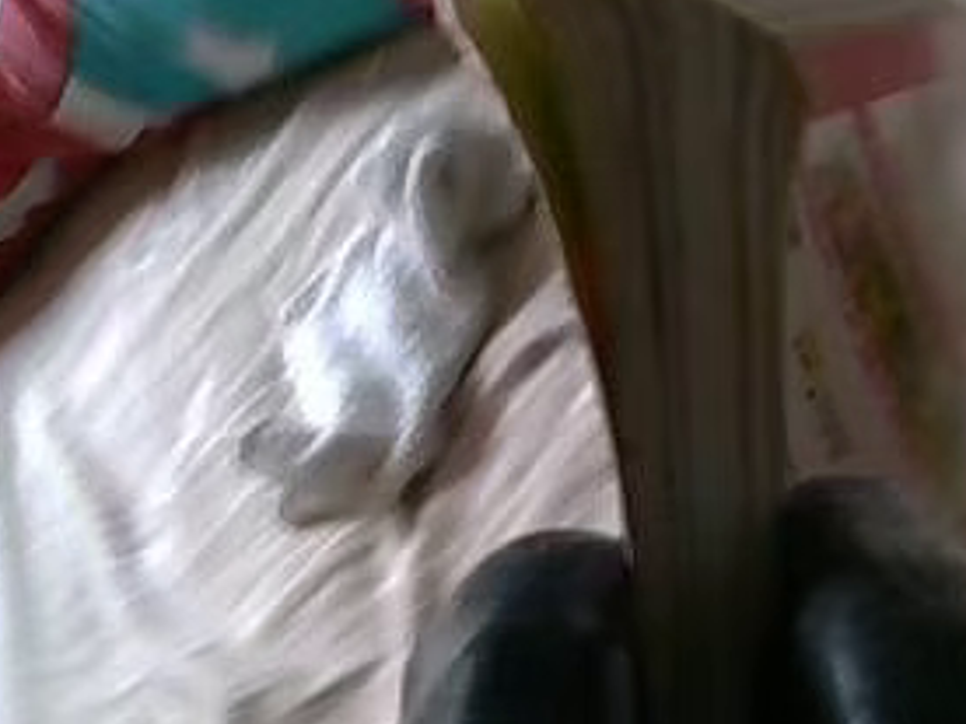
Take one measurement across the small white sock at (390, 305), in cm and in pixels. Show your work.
Physical size: about 17.9 cm
Opposite edges: (304, 522), (465, 119)
Apparent size = sqrt((465 - 304)^2 + (522 - 119)^2) = 434 px
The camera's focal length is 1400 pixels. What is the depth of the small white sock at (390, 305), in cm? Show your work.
Depth = focal length * physical size / apparent size = 1400 * 17.9 / 434 = 57.7 cm
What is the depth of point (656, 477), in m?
0.09
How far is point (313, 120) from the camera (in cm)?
73.9
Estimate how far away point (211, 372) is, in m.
0.71
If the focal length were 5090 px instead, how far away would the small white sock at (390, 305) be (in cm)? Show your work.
Depth = focal length * physical size / apparent size = 5090 * 17.9 / 434 = 209.9 cm
